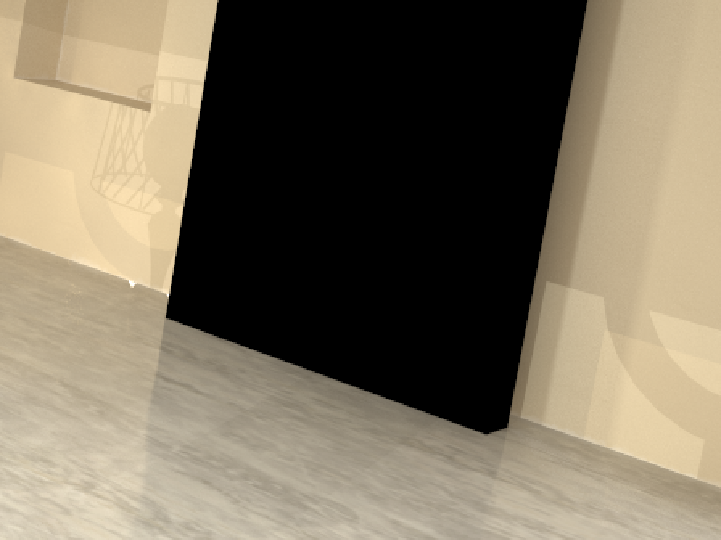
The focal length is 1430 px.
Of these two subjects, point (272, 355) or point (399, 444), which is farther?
point (272, 355)

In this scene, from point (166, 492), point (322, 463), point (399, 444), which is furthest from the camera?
point (399, 444)

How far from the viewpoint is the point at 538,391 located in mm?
4272

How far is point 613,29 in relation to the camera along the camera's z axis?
4.06m

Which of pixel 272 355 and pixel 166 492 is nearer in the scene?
pixel 166 492

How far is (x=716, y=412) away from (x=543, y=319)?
0.54 meters

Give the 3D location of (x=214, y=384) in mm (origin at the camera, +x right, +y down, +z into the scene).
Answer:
(-409, 320, 4026)

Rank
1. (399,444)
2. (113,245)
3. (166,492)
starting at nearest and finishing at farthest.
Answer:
(166,492), (399,444), (113,245)

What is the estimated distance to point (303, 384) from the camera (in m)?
4.20

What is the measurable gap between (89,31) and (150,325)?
4.79ft

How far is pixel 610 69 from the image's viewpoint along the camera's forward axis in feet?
13.4

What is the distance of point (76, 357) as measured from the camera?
158 inches

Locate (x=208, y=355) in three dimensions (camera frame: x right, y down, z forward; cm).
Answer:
(-46, 26, 430)

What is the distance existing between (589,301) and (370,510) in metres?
1.15

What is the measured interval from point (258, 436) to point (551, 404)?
3.27 ft

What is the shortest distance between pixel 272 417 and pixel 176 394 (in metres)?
0.27

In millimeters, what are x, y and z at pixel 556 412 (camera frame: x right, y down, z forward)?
(554, 401, 4250)

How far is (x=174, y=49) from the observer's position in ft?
16.1

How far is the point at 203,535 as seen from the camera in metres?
2.97

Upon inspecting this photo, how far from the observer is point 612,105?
4085 mm

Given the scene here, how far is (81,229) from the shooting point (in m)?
5.18

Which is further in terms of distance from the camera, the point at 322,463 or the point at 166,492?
the point at 322,463

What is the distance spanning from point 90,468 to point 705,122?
1902mm
